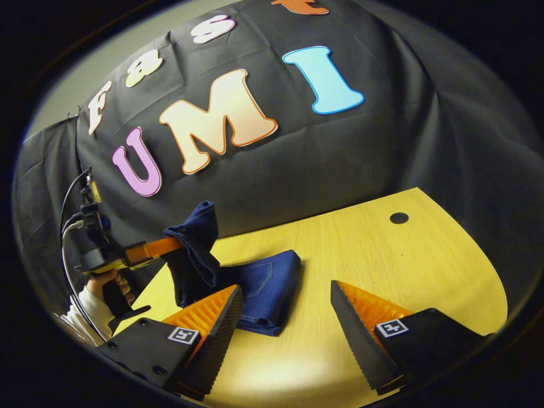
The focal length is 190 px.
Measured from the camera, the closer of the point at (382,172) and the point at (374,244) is the point at (374,244).
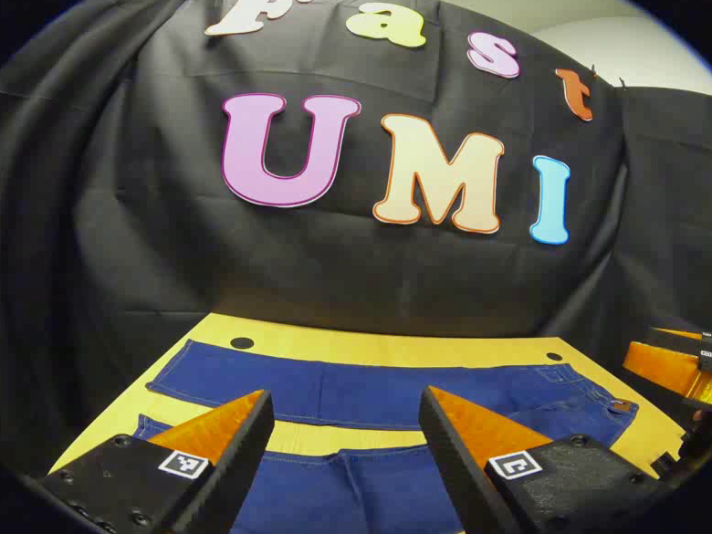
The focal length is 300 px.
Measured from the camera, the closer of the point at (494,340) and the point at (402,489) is the point at (402,489).
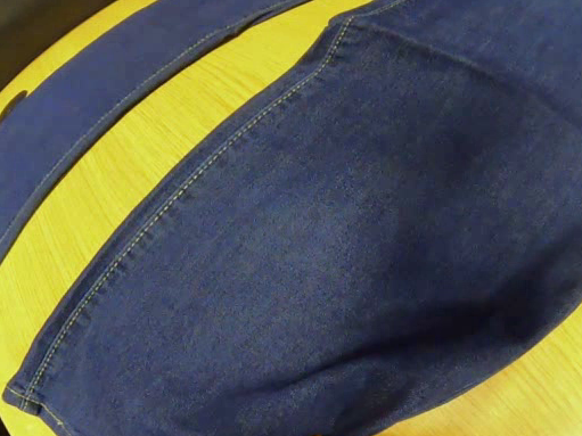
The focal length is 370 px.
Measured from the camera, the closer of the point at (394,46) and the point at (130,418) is the point at (130,418).
